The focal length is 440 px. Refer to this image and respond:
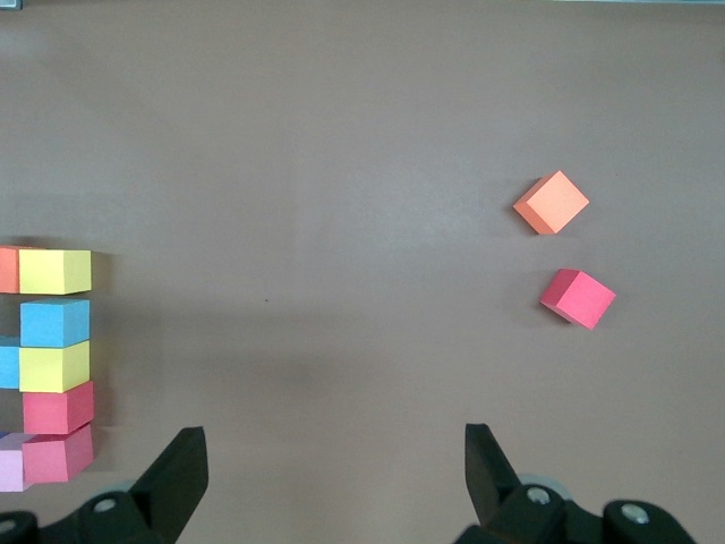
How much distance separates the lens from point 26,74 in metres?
0.639

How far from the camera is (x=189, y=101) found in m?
0.642

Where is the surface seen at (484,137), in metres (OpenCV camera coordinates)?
(0.176, -0.201, 0.646)

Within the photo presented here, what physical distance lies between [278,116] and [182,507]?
0.595 m

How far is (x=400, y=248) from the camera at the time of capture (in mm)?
657

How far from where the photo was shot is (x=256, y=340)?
0.665 m

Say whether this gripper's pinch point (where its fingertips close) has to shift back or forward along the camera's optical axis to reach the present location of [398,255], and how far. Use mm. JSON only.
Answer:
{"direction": "forward", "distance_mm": 493}

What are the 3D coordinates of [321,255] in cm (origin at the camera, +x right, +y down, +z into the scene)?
(-6.6, -2.7, 65.7)

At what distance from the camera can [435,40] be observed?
2.090 ft

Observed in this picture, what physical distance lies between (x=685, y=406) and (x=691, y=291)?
17.8cm

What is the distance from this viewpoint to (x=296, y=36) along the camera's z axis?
636 millimetres

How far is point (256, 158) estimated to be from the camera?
0.647m

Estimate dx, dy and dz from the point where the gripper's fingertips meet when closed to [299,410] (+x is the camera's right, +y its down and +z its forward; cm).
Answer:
(-9.0, 15.0, 50.8)

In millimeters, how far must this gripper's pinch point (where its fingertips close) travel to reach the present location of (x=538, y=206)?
516

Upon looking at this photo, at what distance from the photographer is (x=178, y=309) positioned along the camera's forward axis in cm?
66.1

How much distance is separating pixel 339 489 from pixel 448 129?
572mm

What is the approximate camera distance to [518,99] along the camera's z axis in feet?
2.107

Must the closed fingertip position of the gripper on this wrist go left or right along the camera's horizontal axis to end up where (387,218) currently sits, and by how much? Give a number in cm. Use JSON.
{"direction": "right", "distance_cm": 4.5}

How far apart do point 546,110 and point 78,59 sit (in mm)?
693

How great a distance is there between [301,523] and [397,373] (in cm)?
28.1

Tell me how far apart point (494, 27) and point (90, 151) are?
62.4cm

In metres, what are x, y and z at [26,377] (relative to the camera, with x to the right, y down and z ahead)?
(-0.471, 0.145, 0.604)
